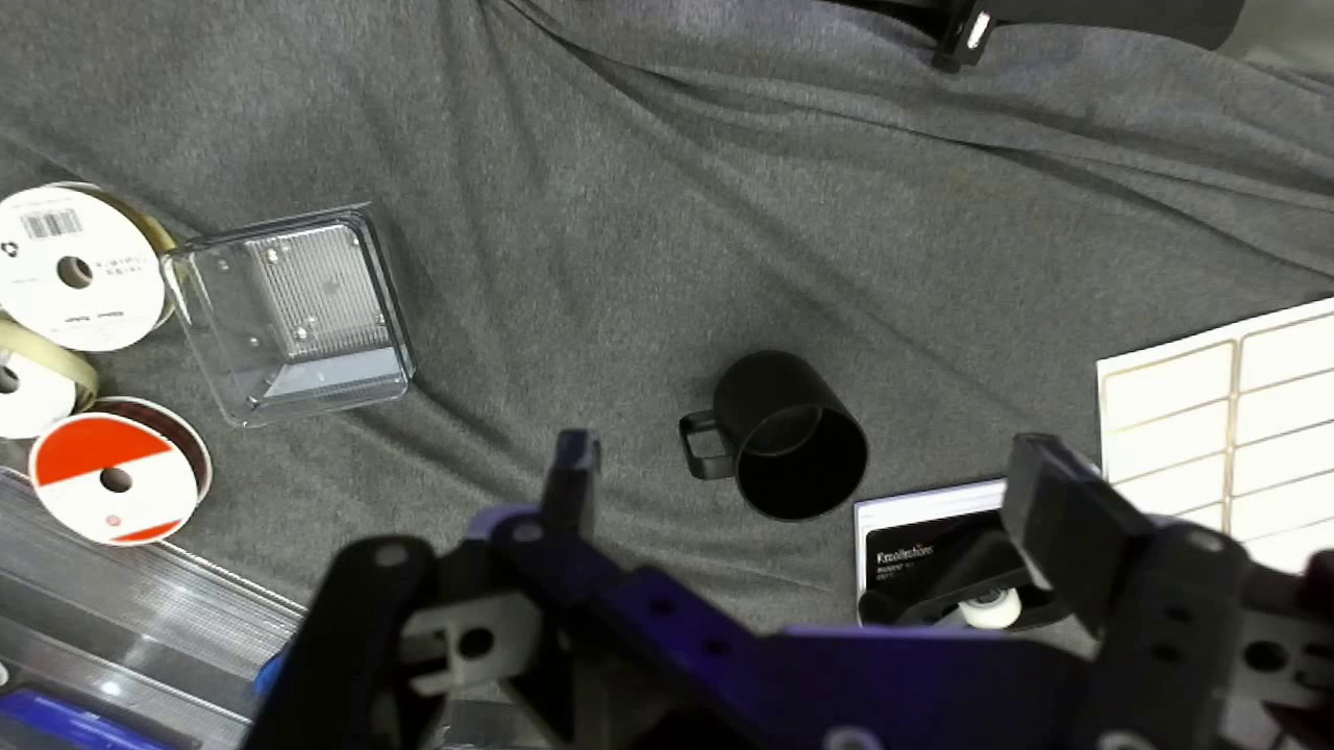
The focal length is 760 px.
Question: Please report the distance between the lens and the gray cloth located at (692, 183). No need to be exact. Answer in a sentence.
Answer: The gray cloth located at (692, 183) lies at roughly 49 cm from the camera.

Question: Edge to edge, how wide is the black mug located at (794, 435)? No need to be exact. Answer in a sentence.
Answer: The black mug located at (794, 435) is roughly 11 cm across.

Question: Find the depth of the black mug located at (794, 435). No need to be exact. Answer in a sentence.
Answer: The black mug located at (794, 435) lies at roughly 53 cm from the camera.

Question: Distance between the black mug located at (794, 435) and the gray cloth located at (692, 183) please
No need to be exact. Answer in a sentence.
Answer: From the black mug located at (794, 435) to the gray cloth located at (692, 183) it is 18 cm.

